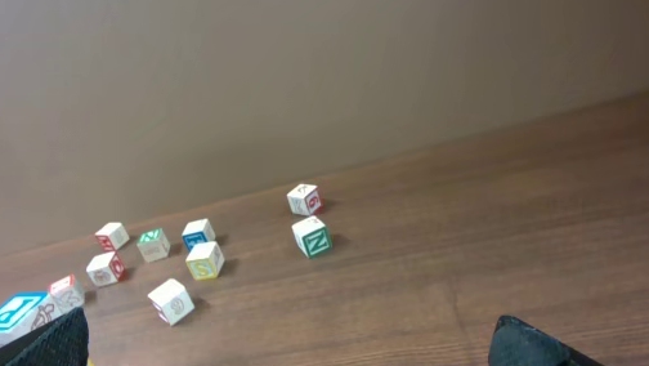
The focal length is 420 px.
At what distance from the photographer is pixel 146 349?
1.257 feet

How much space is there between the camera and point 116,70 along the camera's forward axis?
1.853ft

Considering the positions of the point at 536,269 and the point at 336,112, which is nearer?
the point at 536,269

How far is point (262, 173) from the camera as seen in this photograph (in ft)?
2.115

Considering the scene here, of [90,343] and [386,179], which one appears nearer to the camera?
[90,343]

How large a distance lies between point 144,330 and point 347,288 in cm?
21.0

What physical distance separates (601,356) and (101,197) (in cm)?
65.9

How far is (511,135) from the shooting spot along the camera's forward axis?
1.962 ft

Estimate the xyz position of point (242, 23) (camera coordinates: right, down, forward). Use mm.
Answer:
(-110, -212, 549)

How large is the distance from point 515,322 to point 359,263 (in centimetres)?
33.7

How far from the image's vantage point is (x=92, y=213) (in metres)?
0.660

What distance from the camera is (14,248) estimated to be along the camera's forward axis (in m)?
0.683

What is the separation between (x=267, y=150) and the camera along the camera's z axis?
0.628 metres

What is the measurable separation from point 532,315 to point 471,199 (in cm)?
17.8

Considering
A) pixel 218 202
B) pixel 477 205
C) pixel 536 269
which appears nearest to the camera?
pixel 536 269

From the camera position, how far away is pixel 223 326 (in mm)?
388

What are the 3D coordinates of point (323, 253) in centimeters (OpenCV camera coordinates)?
(-0.2, 7.6, 45.6)
